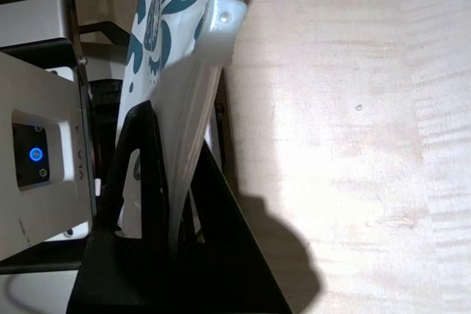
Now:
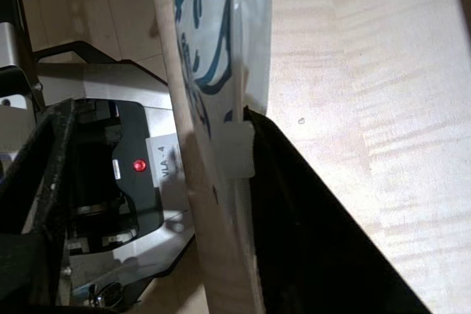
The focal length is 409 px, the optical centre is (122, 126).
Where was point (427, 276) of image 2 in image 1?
[468, 262]
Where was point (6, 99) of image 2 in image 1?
[54, 70]
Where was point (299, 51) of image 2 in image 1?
[362, 41]
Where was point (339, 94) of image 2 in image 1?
[398, 84]
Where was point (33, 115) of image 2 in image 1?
[78, 88]
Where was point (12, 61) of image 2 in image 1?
[62, 34]
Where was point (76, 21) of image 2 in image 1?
[102, 2]
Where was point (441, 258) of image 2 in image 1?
out of view
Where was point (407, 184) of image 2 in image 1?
[457, 174]
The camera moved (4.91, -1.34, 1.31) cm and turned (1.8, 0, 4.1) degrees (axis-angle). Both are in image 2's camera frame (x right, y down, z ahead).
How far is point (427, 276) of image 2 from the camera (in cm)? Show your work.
Match in image 1: (468, 262)
Lens distortion: too large to triangulate
Depth ~ 27.5 cm
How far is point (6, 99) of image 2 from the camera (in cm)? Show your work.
Match in image 1: (54, 70)
Lens distortion: small
Corrected for the turn = (54, 70) rotated by (-1.8, 0, -4.1) degrees = (51, 88)
Disparity in x = 51 - 6 = 45 px
Pixels from centre = 51 - 122 = -71 px
Depth = (focal length * move right - pixels from centre * move ahead) / disparity = (409 * 4.91 - (-71) * 1.31) / 45 = (2008.19 - (-93.01)) / 45 = 2101.2 / 45 = 46.7 cm
